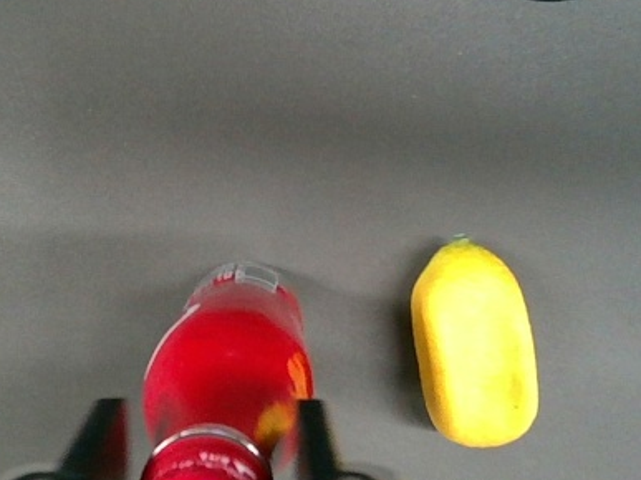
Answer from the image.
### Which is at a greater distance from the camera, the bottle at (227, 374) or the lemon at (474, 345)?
the lemon

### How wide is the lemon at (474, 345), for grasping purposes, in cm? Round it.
5 cm

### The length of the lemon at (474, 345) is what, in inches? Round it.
3 in

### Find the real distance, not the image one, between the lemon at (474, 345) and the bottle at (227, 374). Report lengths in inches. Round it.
5 in

